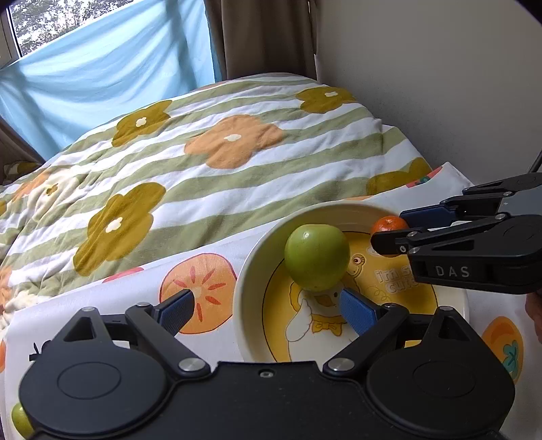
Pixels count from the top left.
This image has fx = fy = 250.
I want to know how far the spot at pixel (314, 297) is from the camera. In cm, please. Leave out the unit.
21.3
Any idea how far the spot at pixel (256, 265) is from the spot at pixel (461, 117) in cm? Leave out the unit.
78.7
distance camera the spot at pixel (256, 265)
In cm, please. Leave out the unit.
21.2
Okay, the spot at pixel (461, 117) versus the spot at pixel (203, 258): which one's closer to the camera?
spot at pixel (203, 258)
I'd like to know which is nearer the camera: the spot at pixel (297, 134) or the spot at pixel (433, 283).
spot at pixel (433, 283)
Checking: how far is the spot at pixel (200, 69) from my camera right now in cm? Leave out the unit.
115.7
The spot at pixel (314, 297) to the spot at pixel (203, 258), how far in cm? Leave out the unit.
12.0
